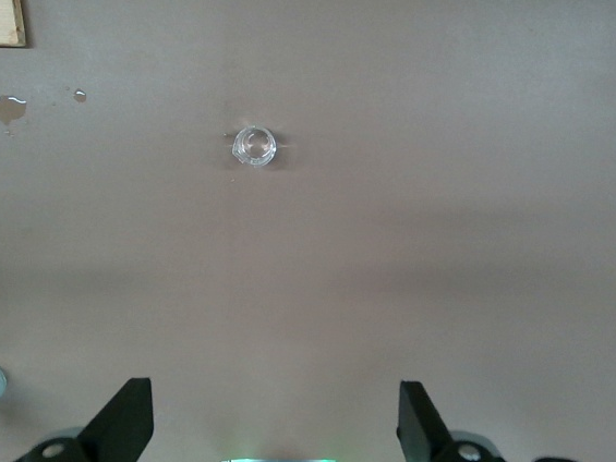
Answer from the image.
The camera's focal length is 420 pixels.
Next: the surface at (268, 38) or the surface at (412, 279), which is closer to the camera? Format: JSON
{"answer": "surface at (268, 38)"}
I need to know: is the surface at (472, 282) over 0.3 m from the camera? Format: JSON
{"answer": true}
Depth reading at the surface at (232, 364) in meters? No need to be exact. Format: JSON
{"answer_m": 0.65}
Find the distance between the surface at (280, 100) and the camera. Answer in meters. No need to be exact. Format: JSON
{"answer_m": 0.54}
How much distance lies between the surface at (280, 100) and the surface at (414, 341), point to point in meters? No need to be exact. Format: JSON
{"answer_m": 0.41}
